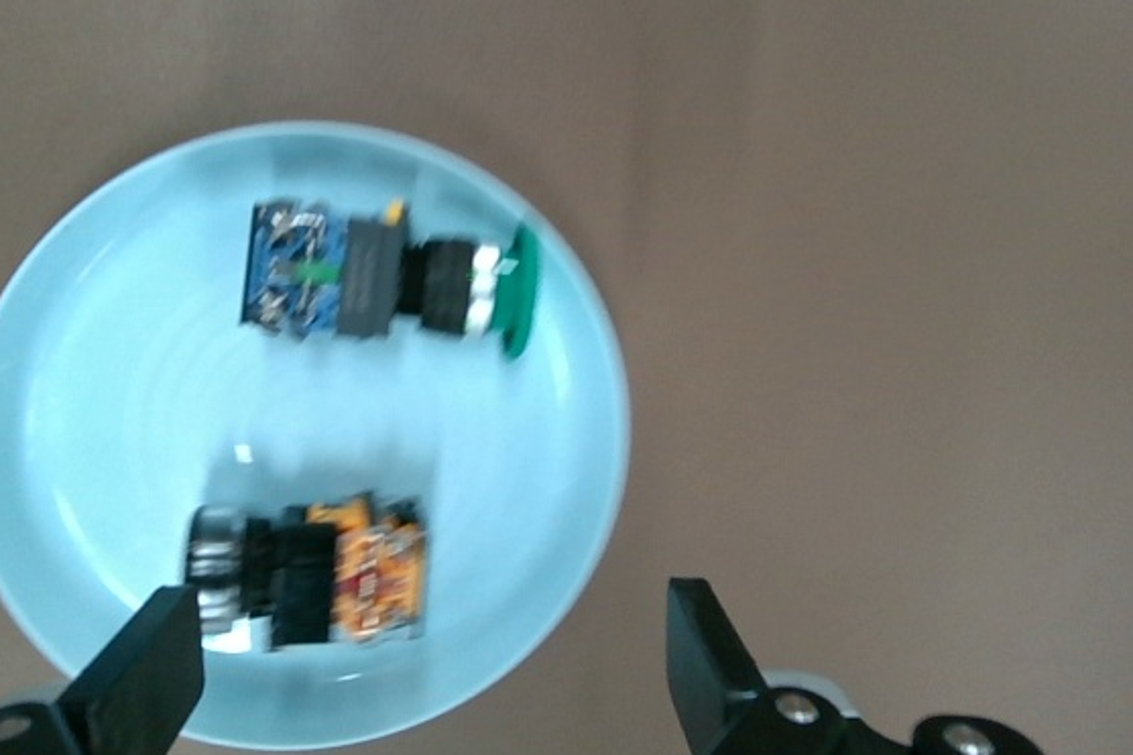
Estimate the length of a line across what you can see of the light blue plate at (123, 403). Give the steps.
Physical size ≈ 18.4 cm
Edge pixels: (9, 286), (585, 580)
Size in pixels = √((585 − 9)² + (580 − 286)²) = 647 px
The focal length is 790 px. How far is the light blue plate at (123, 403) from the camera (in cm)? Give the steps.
Distance from the camera = focal length × physical size ÷ size in pixels = 790 × 18.4 ÷ 647 = 22.5 cm
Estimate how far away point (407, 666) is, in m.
0.252
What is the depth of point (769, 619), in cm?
27.8
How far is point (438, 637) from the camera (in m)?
0.254
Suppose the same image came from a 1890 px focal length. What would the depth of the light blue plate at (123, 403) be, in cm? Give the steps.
Distance from the camera = focal length × physical size ÷ size in pixels = 1890 × 18.4 ÷ 647 = 53.7 cm
